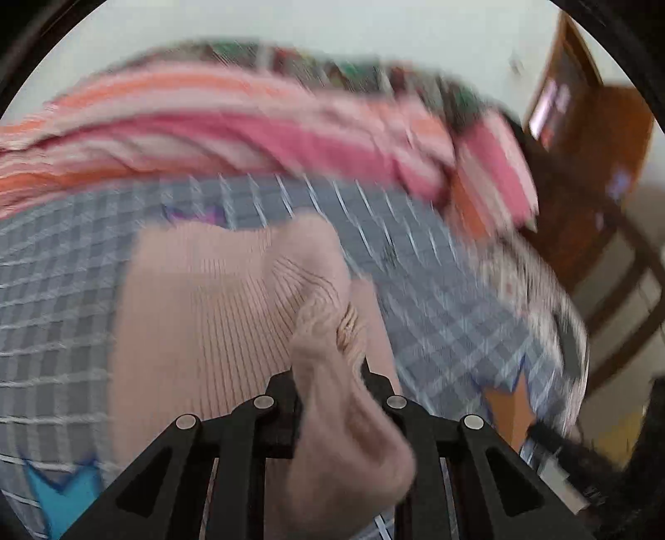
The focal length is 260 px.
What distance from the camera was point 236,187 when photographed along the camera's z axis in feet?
1.094

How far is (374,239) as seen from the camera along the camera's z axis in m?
0.366

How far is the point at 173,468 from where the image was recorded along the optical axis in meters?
0.044

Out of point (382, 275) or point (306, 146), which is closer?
point (382, 275)

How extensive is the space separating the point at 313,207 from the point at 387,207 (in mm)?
131

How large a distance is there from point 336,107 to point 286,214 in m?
0.233

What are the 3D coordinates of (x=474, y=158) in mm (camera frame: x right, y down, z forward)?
(291, -261, 402)

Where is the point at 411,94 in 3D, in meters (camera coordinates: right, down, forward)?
(0.180, -0.424, 0.416)

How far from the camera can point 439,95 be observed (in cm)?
40.7

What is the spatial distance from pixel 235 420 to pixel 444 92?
2.131 feet

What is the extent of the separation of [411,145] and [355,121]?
11.9 cm

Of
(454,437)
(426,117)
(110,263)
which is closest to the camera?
(454,437)

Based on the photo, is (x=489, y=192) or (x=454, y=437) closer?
(x=454, y=437)

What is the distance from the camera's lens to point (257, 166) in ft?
1.203

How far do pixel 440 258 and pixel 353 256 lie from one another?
0.166m

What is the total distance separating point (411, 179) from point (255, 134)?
0.998 feet

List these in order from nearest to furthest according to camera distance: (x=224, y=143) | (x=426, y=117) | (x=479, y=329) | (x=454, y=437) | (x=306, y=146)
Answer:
(x=454, y=437) → (x=479, y=329) → (x=224, y=143) → (x=306, y=146) → (x=426, y=117)

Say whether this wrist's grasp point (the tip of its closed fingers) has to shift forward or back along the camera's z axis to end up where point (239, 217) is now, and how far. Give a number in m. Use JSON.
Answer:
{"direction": "forward", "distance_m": 0.189}

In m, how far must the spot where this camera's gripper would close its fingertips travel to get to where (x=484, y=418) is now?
0.192

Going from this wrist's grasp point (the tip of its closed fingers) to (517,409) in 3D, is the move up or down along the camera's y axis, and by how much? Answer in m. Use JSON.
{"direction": "down", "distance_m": 0.107}

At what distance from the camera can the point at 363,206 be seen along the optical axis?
39.6 centimetres

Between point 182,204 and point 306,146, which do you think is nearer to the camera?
point 182,204

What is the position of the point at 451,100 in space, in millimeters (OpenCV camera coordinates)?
(273, -420, 404)

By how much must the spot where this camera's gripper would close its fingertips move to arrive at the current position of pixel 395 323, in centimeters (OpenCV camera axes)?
(6.7, 0.0, 12.2)

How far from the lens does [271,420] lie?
0.241 feet

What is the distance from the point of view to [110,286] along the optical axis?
0.655ft

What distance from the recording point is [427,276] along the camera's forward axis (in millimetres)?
346
